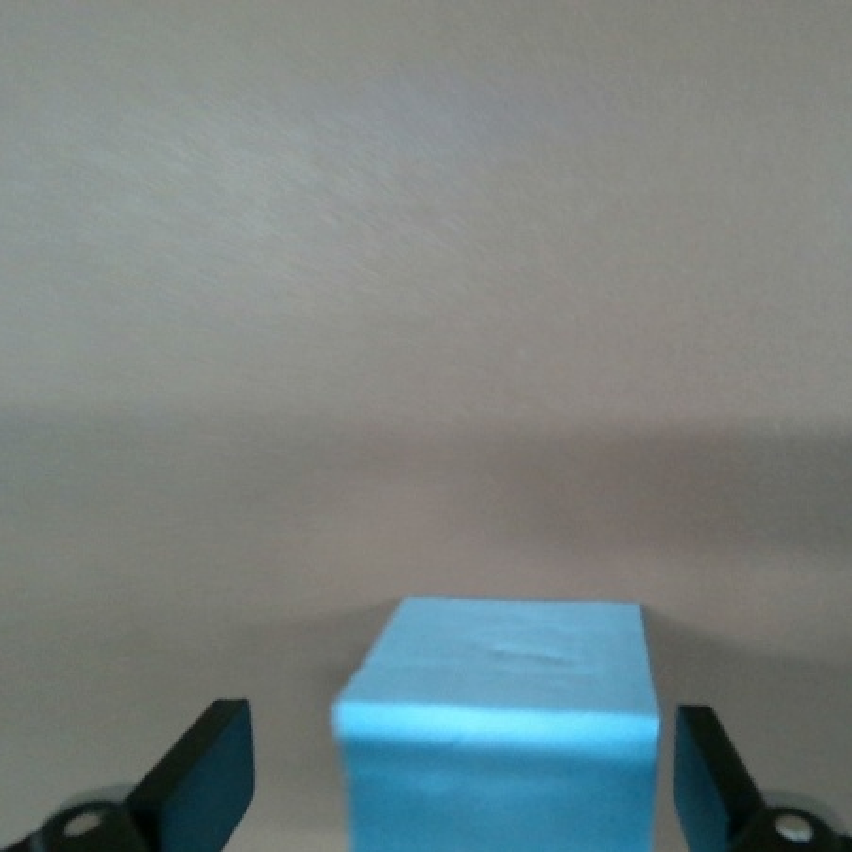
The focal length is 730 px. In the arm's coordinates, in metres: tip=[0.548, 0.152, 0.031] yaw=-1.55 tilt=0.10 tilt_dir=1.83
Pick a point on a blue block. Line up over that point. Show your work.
Blue block: pixel (499, 722)
Spot straight below the gripper: (470, 722)
Offset right in the image ≈ 0.009 m
Offset up in the image ≈ 0.014 m
Image right, in the arm's axes = (cos(yaw), sin(yaw)) = (cos(-1.55), sin(-1.55)) = (0.021, -1.000)
Image up, in the arm's axes = (-sin(yaw), cos(yaw)) = (1.000, 0.021)
Move = offset right × image right + offset up × image up = 0.009 × (0.021, -1.000) + 0.014 × (1.000, 0.021) = (0.014, -0.009) m
Goal = tip + move = (0.548, 0.152) + (0.014, -0.009) = (0.562, 0.143) m
Distance to move = √(0.014² + (-0.009)²) = 0.017 m
Lined up before moving (within 0.02 m)? 0.017 < 0.02, so yes
